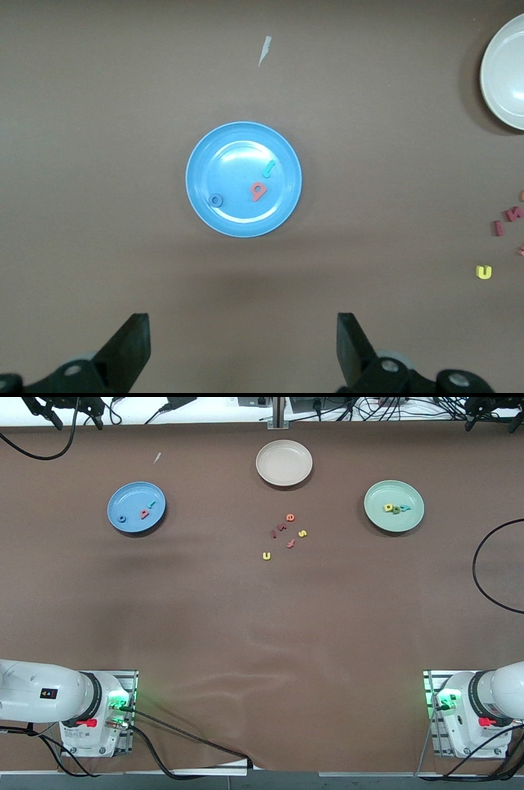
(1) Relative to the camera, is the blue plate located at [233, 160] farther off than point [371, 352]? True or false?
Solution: true
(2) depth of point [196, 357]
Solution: 59.3 cm
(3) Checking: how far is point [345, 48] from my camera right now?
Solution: 54.2 cm
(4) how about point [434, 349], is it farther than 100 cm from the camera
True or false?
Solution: false
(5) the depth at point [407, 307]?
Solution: 58.6 cm
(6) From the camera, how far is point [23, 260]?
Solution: 57.4 cm
